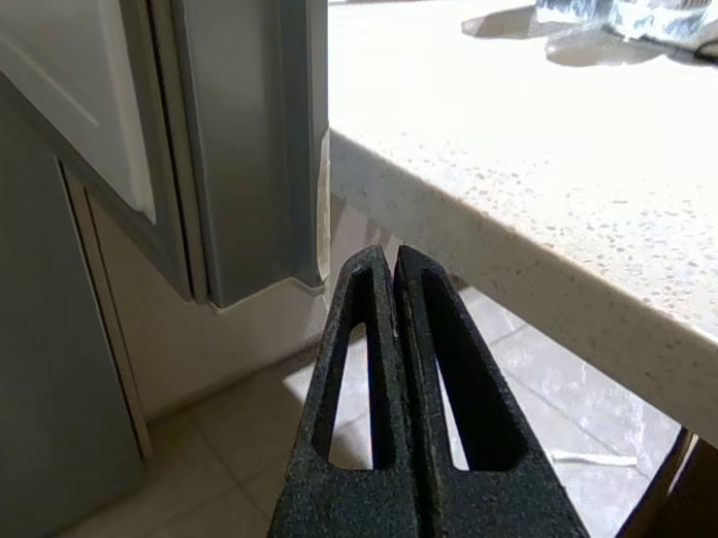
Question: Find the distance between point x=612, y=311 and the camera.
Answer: 10.6 in

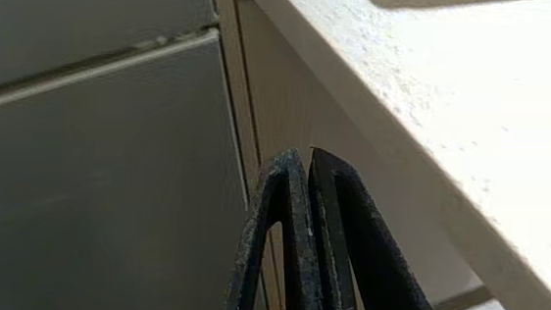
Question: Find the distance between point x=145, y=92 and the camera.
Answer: 23.4 in

